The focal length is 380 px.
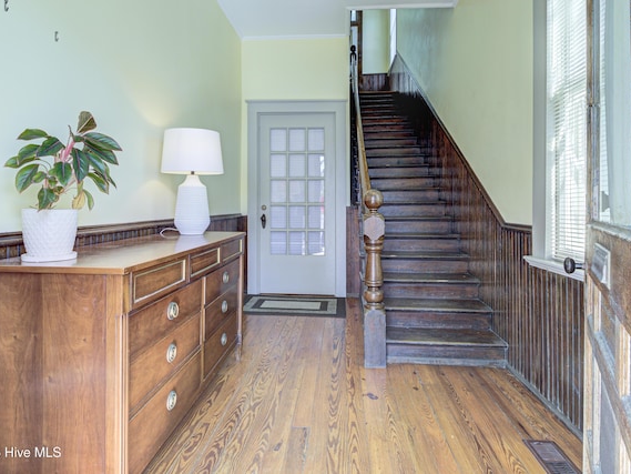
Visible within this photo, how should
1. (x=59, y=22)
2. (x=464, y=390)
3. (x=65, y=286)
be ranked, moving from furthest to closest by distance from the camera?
(x=464, y=390), (x=59, y=22), (x=65, y=286)

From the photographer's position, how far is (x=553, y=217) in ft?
6.38

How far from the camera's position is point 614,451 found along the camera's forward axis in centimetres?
75

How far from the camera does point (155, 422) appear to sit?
4.67ft

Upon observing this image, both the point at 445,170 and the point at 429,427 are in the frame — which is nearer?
the point at 429,427

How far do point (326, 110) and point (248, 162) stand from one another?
1.04 m

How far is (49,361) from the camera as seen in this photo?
1162mm

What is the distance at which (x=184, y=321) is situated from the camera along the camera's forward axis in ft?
5.52

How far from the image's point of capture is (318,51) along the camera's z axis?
4.16 metres

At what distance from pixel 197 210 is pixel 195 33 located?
1.54 metres

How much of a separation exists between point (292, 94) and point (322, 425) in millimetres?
3474

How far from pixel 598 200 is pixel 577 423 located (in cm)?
122

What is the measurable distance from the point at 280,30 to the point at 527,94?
2.83 m

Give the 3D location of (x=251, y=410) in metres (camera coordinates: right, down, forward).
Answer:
(-0.31, 0.84, 1.85)

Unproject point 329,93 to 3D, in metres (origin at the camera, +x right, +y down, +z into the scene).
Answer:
(0.16, -1.56, 4.18)

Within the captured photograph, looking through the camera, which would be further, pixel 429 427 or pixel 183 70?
pixel 183 70

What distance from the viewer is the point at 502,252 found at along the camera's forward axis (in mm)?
2443

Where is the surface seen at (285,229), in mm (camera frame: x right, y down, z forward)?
(-345, -89, 4402)

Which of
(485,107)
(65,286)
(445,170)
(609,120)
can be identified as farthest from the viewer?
(445,170)

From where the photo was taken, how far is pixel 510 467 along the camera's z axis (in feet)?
4.73

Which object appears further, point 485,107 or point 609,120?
point 485,107

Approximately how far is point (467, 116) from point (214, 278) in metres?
2.36

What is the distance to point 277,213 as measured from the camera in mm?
4409
